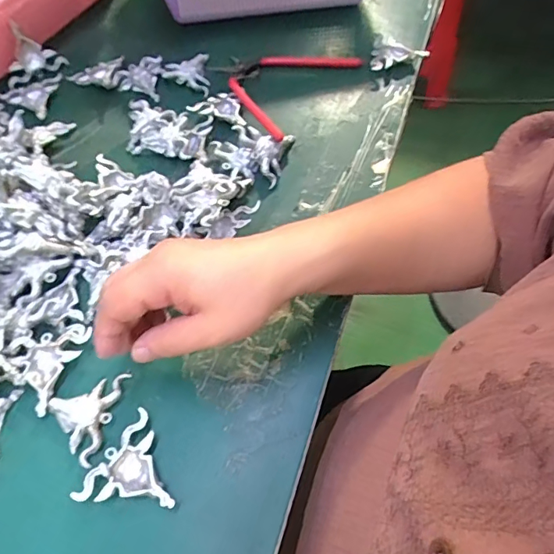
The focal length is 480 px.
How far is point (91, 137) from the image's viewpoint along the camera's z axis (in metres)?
0.455

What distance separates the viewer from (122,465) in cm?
30.2

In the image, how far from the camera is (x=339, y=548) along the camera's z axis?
0.921 feet

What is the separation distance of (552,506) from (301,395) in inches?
7.29

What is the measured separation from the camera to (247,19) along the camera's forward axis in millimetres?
530

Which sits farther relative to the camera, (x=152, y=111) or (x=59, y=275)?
(x=152, y=111)

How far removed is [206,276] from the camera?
259 millimetres

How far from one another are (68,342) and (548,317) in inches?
11.63

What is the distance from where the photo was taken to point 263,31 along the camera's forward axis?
1.776 feet

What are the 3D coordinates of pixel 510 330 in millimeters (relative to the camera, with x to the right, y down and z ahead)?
(102, 23, 208)

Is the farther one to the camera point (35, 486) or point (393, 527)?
point (35, 486)

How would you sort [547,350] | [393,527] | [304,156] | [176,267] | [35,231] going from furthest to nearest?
[304,156], [35,231], [176,267], [393,527], [547,350]

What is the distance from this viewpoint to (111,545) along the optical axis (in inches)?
11.24

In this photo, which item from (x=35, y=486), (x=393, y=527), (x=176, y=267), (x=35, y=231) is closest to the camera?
(x=393, y=527)

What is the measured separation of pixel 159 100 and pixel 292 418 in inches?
13.28

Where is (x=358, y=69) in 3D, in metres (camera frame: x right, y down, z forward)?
(0.082, -0.210, 0.481)

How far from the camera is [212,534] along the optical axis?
0.286m

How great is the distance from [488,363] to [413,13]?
460mm

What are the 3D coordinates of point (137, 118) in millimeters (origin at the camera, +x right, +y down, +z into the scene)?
(-132, -150, 453)

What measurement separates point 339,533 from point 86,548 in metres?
0.151

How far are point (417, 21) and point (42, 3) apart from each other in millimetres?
392

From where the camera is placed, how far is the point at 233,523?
288mm

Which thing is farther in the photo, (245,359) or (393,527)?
(245,359)
